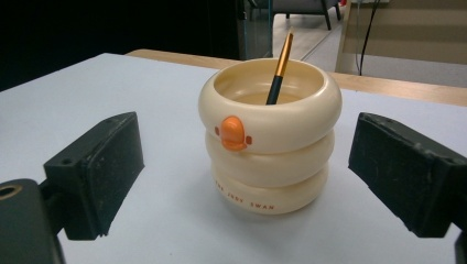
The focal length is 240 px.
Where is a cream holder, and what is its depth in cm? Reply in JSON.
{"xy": [270, 136], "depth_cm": 14.3}
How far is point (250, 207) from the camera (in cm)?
18.3
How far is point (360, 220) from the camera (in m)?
0.183
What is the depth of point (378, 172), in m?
0.086
